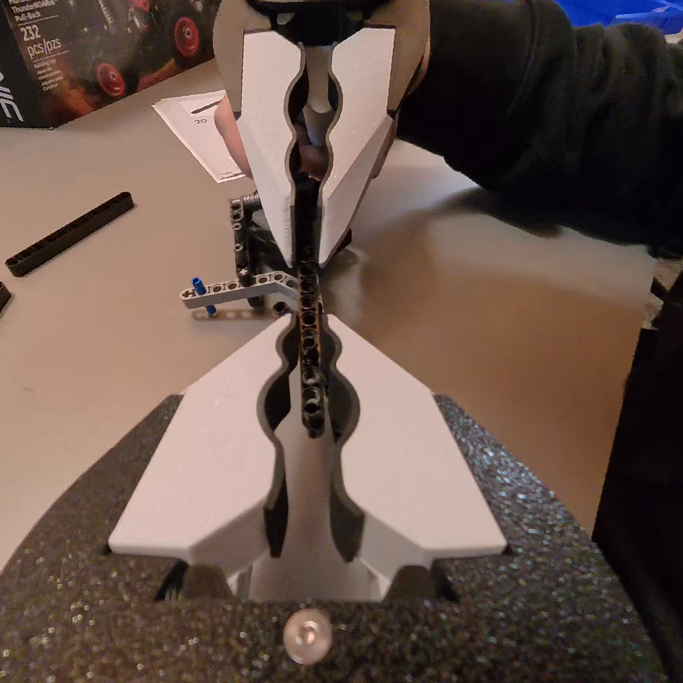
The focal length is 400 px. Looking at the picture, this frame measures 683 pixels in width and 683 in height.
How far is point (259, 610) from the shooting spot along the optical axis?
51 mm

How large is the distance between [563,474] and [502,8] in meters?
0.26

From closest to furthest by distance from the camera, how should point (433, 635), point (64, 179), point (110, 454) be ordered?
point (433, 635) < point (110, 454) < point (64, 179)

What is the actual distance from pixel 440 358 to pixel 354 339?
0.12 m

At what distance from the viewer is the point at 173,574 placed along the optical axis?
0.06 metres

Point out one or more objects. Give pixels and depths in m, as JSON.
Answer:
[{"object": "partly built model", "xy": [248, 258], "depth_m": 0.204}, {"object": "long beam", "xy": [70, 232], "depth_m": 0.223}, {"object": "printed set box", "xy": [6, 16], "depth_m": 0.244}, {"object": "holed black beam", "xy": [310, 350], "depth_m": 0.135}, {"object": "white instruction sheet", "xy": [196, 129], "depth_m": 0.330}]

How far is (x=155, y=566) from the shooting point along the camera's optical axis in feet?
0.19

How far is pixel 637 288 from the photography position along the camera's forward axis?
0.29 metres

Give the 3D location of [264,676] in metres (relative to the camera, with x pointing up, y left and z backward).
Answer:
(-0.039, 0.009, -0.044)

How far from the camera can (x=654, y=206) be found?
0.979 ft

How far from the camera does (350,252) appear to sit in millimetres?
267

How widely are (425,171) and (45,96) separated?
29.2 centimetres

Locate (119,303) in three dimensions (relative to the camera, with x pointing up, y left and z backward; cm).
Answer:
(2.0, 12.2, -20.9)

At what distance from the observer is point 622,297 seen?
0.28 meters

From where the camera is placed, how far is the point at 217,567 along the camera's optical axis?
0.203 ft

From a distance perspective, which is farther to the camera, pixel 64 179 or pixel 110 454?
pixel 64 179

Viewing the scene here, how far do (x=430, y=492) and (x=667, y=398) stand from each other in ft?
0.68
